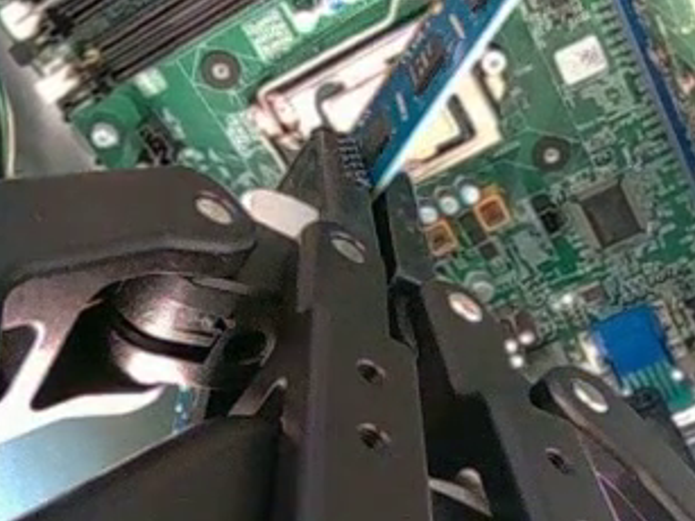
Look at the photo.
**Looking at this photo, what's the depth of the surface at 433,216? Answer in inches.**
The surface at 433,216 sits about 11.4 inches away.

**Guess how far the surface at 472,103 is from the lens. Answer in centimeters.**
27.2 centimeters from the camera.

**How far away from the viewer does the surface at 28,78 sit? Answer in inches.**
About 11.0 inches.

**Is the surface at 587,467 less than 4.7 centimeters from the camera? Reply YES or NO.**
NO.

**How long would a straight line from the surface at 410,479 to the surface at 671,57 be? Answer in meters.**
Around 0.189 meters, point to point.

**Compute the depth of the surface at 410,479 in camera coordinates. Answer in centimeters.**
It's roughly 8.4 centimeters from the lens.

